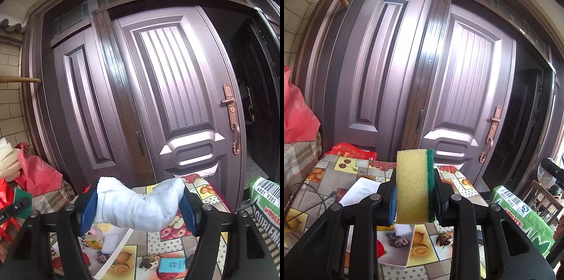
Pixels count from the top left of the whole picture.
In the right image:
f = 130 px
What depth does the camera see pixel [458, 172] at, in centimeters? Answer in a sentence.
The range from the camera to pixel [458, 172] is 82 cm.
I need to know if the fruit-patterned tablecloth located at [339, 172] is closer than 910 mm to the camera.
Yes.
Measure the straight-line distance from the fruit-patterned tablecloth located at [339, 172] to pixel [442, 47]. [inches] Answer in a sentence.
From the fruit-patterned tablecloth located at [339, 172] to pixel [442, 47] it is 39 in.
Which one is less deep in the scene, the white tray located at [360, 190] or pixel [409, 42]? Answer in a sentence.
Between the white tray located at [360, 190] and pixel [409, 42], the one closer to the camera is the white tray located at [360, 190].
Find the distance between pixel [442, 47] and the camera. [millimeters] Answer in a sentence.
Relative to the camera, pixel [442, 47] sits at a depth of 774 mm.
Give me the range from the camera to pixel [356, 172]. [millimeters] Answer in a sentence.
From the viewpoint of this photo, pixel [356, 172] is 552 mm away.
